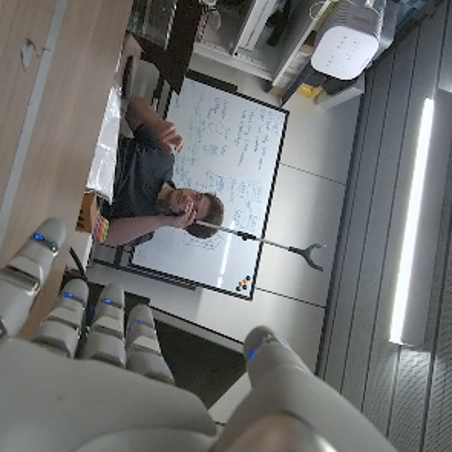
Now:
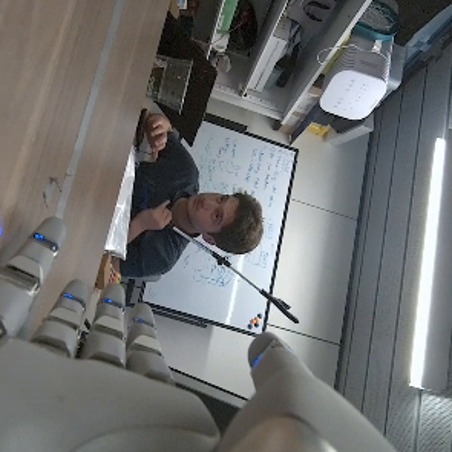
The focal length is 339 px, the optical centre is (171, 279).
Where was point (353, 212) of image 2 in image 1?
[342, 177]
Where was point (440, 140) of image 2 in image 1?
[429, 100]
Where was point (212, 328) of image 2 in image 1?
[201, 291]
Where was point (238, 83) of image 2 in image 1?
[229, 41]
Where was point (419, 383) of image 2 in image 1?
[398, 339]
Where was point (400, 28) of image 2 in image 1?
out of view
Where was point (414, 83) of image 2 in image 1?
[406, 44]
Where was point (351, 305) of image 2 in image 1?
[337, 269]
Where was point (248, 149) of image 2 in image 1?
[239, 110]
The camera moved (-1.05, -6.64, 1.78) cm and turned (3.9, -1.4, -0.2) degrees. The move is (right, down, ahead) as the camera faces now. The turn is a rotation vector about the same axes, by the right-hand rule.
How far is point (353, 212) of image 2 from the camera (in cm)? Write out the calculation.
In image 1: (342, 177)
Lens distortion: small, but non-square pixels can throw off triangulation
Estimated depth ≈ 248.9 cm
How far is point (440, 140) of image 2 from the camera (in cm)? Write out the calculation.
In image 1: (429, 100)
Lens distortion: small, but non-square pixels can throw off triangulation
Estimated depth ≈ 169.0 cm
